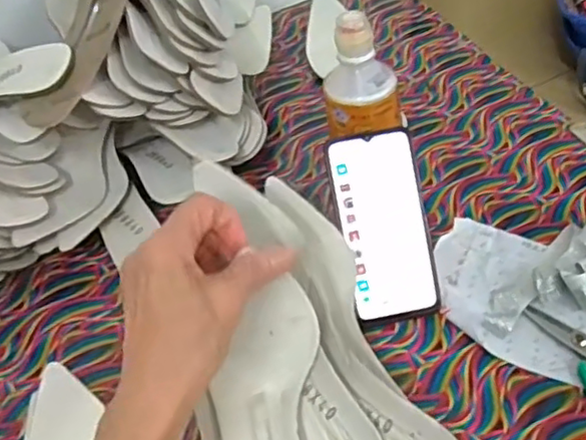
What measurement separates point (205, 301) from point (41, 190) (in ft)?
1.200

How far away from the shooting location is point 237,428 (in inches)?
16.92

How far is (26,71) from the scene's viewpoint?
605mm

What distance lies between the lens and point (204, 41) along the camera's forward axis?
0.583 m

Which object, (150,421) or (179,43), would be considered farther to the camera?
(179,43)

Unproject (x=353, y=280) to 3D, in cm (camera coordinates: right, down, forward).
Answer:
(5.2, 5.0, 51.3)

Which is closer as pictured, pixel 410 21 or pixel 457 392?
pixel 457 392

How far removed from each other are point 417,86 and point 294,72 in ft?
0.532

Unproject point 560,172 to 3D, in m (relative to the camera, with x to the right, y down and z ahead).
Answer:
(0.279, -0.049, 0.614)

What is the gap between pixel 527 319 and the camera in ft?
1.669

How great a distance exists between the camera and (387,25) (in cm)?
85.0

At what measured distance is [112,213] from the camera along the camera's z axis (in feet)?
2.153

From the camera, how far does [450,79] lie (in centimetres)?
75.6

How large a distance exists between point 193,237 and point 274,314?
0.097 metres

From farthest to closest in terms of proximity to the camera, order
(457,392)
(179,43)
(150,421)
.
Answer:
(179,43), (457,392), (150,421)

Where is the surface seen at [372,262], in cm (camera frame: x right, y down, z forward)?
(7.0, 3.6, 53.0)

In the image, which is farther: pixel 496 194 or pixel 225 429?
pixel 496 194

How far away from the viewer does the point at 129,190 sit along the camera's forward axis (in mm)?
673

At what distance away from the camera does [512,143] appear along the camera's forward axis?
0.660 m

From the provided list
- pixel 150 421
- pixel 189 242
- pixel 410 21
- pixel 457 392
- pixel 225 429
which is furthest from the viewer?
pixel 410 21

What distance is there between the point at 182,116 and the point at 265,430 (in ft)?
1.022

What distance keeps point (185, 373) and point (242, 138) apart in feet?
1.127

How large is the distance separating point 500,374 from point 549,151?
270 mm
